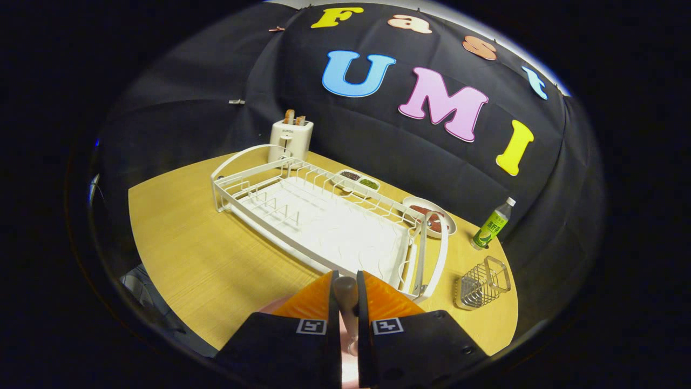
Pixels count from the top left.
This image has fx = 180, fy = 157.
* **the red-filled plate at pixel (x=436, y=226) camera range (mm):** 480
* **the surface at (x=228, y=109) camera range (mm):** 625
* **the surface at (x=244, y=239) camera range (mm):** 263
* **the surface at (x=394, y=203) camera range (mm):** 402
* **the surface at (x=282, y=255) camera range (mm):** 260
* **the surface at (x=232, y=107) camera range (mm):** 639
